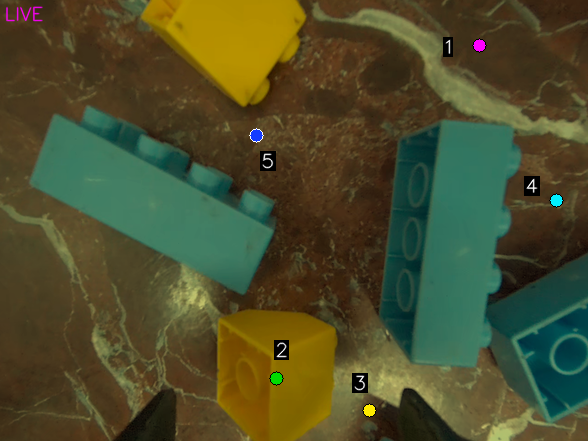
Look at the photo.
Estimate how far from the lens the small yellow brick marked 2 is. The depth is 8.9 cm.
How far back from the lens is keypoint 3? About 12.2 cm from the camera.
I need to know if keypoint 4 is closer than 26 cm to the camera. yes
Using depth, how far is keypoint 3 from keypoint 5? I'd say 11.0 cm.
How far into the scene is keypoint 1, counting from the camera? Somewhere near 11.0 cm.
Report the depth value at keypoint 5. Somewhere near 11.1 cm.
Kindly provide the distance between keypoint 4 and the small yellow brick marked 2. About 11.6 cm apart.
